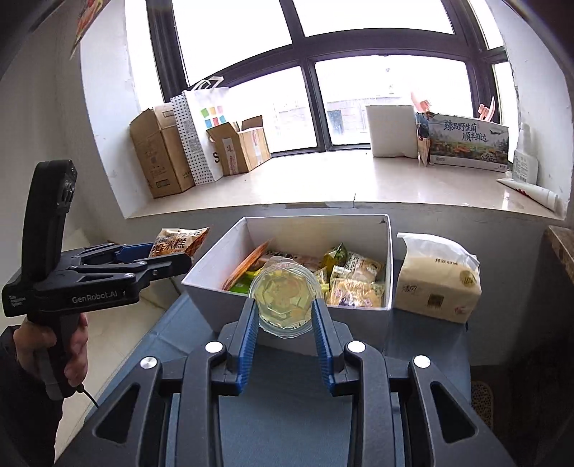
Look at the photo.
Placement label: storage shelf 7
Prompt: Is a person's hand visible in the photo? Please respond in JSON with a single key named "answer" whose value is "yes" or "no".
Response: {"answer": "yes"}

Prompt: Could you figure out which of the box @ (287, 230) and the spot at (233, 163) is farther away?
Response: the spot at (233, 163)

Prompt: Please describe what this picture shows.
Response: The picture shows black gripper fingers in front of a white bin filled with packaged items, with a hand holding a black device at the left and boxes on a ledge beneath large windows.

Prompt: Distance of the spot at (349, 67) from the lens?
Response: about 0.635 m

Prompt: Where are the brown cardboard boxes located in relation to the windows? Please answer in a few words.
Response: On the ledge below the windows

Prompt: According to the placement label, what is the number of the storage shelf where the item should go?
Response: The item should go on storage shelf 7.

